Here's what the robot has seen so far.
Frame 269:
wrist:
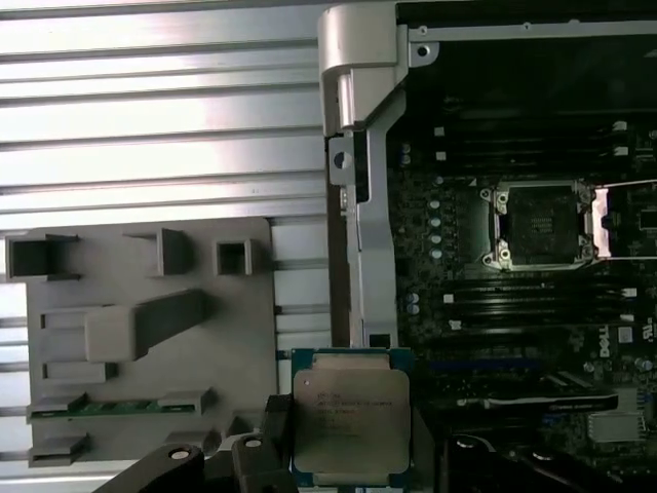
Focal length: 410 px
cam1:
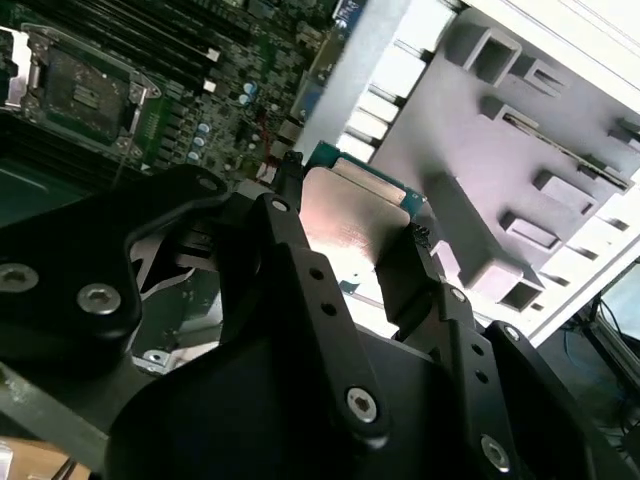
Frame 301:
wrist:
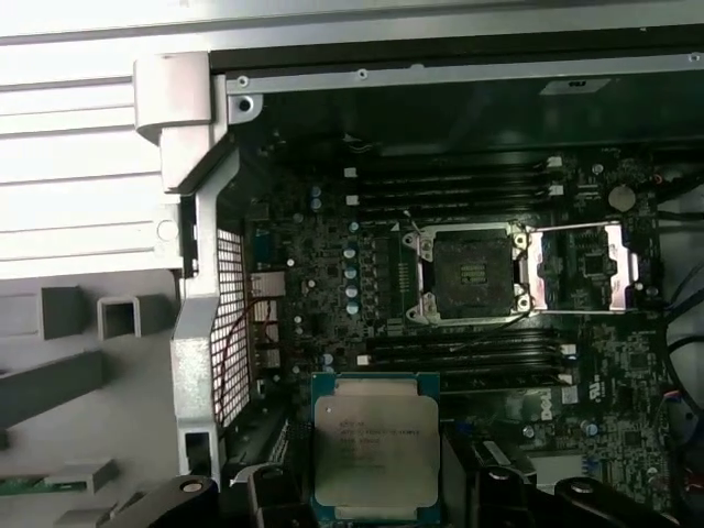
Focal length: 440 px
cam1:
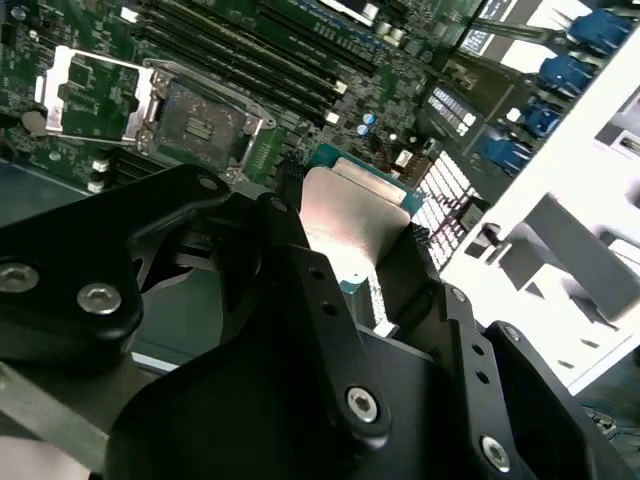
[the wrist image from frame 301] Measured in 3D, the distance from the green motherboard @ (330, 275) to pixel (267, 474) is 224 mm.
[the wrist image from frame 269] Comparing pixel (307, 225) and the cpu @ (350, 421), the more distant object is pixel (307, 225).
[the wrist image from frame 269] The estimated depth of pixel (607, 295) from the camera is 336 mm.
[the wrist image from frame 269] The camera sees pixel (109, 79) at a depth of 367 mm.
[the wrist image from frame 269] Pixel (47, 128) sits 367 mm from the camera.
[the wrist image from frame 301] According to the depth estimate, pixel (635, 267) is 278 mm from the camera.
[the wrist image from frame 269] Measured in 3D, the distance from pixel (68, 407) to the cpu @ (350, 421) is 296 mm.
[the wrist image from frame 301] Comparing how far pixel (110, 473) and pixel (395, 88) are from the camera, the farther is pixel (110, 473).
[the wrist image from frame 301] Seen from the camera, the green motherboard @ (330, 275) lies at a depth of 328 mm.
